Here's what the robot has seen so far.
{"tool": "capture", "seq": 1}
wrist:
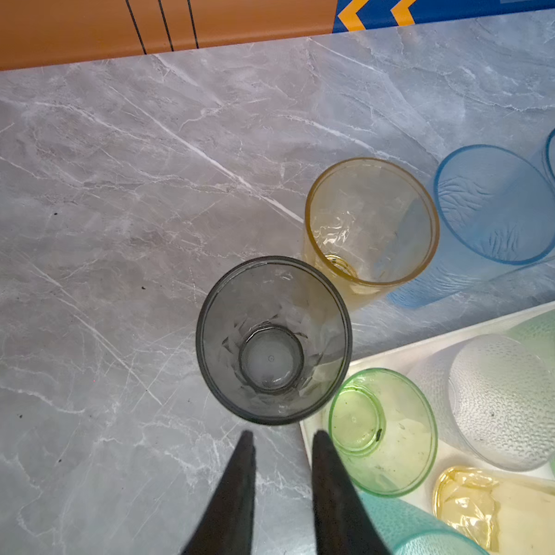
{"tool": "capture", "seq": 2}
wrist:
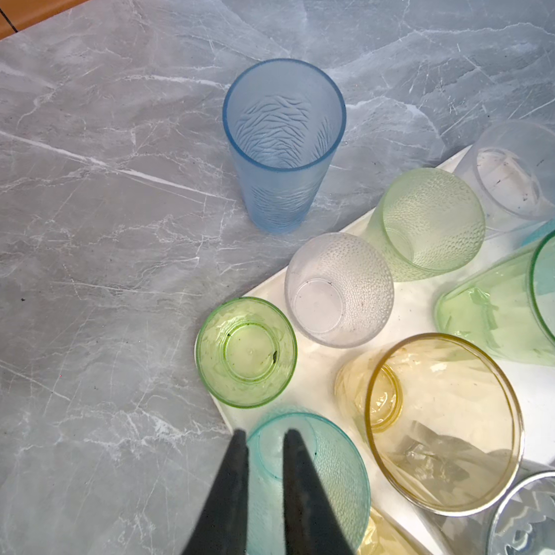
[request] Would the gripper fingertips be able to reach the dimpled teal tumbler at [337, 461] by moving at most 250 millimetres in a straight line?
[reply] Yes.
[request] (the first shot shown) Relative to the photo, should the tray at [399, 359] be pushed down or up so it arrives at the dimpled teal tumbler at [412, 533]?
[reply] Down.
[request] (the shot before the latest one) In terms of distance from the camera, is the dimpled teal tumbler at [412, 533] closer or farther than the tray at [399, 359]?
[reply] Closer.
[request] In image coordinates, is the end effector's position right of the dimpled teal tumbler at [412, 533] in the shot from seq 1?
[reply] No.
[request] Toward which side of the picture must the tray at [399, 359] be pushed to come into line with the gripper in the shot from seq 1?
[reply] Left.
